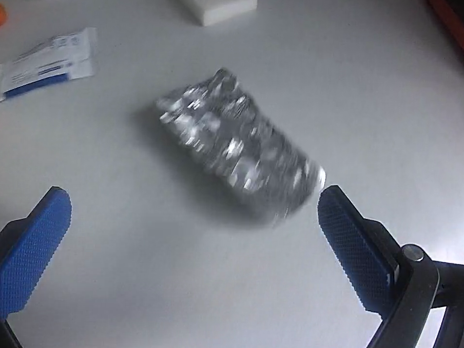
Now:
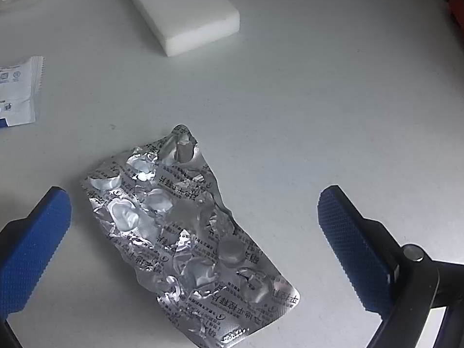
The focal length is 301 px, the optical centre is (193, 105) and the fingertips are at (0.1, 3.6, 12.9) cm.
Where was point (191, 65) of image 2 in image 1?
[223, 33]
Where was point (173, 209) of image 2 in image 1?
[222, 125]
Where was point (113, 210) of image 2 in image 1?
[178, 125]
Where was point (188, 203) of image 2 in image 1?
[233, 120]
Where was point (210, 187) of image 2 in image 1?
[250, 106]
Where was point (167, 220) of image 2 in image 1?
[218, 133]
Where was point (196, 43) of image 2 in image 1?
[225, 16]
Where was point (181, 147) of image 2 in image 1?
[224, 82]
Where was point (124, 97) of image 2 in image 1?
[172, 54]
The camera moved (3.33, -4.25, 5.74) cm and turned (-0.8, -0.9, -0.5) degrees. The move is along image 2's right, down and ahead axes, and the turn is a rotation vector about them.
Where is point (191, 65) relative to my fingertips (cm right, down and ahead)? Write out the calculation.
In image 1: (223, 33)
Lens distortion: small
Without the rotation = (223, 33) rotated by (0.8, 0.9, 0.5) degrees = (229, 29)
Parallax in x = 229 - 191 = 38 px
Pixels from centre = 229 - 193 = 36 px
Depth = (focal length × move right - pixels from centre × move ahead) / parallax = (301 × 3.33 - 36 × 5.74) / 38 = (1002.33 - 206.64) / 38 = 795.69 / 38 = 20.9 cm
Right of the camera = (x - centre x) × depth / focal length = (191 - 193) × 20.9 / 301 = -0.1 cm
Down from the camera = (y - centre y) × depth / focal length = (65 - 105) × 20.9 / 301 = -2.8 cm
From the fingertips = (right, down, depth) - fingertips = (-0.1, -2.8, 20.9) - (0.1, 3.6, 12.9) = (-0.2, -6.4, 8.0) cm
Would closing now pinch that exact spot? no
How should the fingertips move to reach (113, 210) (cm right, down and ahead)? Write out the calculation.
In image 1: (178, 125)
Lens distortion: too large to triangulate
Depth ≈ 13.8 cm
Right of the camera ≈ -3.9 cm
Down from the camera ≈ 5.2 cm
From the fingertips = (right, down, depth) - fingertips = (-3.9, 5.2, 13.8) - (0.1, 3.6, 12.9) = (-4.0, 1.6, 0.9) cm
Would closing now pinch that exact spot? maybe
